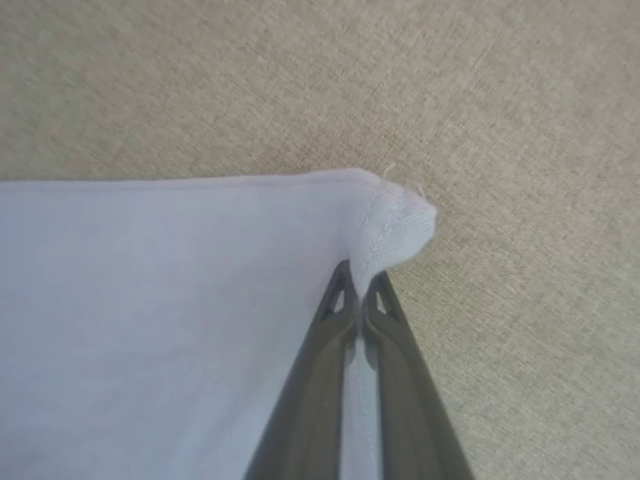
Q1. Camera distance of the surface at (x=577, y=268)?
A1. Estimated at 12.7 centimeters.

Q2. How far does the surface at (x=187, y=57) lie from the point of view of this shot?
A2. I'd estimate 11.2 centimeters.

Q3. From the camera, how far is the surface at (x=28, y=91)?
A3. Roughly 11.1 centimeters from the viewpoint.

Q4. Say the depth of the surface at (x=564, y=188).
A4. 12.4 centimeters, roughly.

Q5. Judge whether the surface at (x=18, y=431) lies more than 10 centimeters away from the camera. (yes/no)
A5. yes

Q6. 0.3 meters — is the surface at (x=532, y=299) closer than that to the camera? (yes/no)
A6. yes

